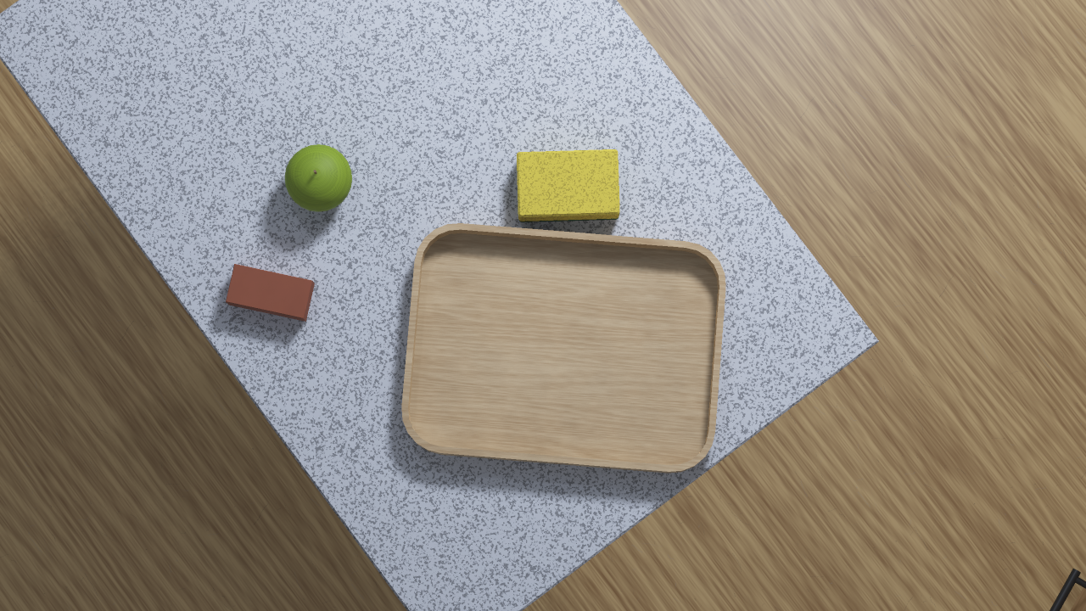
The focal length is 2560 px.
From where this photo was taken, how far away is the block at (270, 292)? -> 2.48 m
Which one is more in the foreground, the tray at (564, 348) or the surface at (292, 528)? -> the tray at (564, 348)
I want to know how far the sponge at (568, 185) is from the camera. -> 2.48 m
Estimate how far from the lens the surface at (96, 578) is. -> 3.21 m
